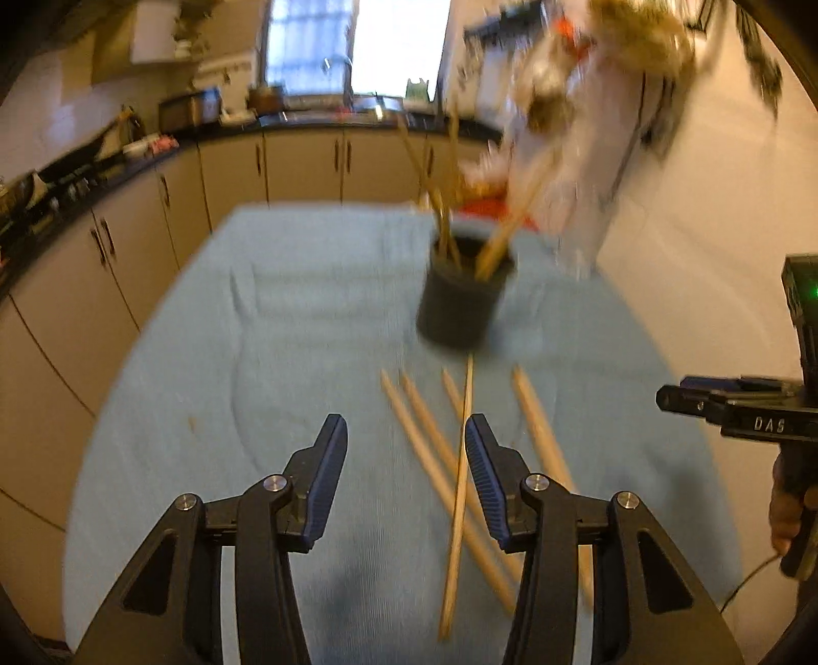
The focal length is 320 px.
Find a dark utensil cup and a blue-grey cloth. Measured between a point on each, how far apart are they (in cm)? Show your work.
Dark utensil cup: at (458, 306), depth ≈ 27.5 cm
Blue-grey cloth: at (282, 324), depth ≈ 30.6 cm
Difference across the image ≈ 17.4 cm
Depth difference = 30.6 − 27.5 = 3.1 cm
Straight-line distance = √(difference across the image² + depth difference²) = √(17.4² + 3.1²) = 17.7 cm
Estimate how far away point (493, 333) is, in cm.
34.1
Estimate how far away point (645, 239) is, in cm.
51.1
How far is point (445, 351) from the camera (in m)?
0.311
